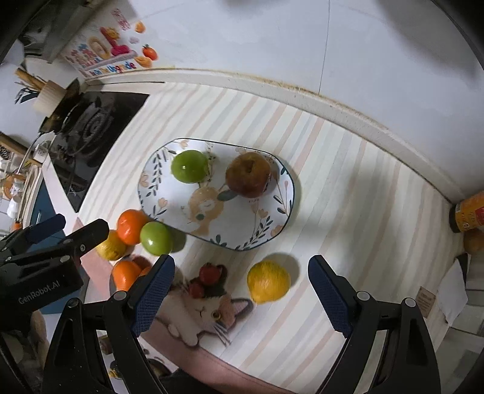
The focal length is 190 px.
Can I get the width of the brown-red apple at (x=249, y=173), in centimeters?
5.7 cm

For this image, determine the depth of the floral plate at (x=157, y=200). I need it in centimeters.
31.8 cm

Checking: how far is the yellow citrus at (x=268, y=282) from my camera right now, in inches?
8.4 in

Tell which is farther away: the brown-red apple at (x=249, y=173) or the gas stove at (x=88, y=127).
the gas stove

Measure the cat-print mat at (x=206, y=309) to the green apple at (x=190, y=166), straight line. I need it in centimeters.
22.6 cm

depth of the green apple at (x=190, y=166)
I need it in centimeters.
27.2 cm

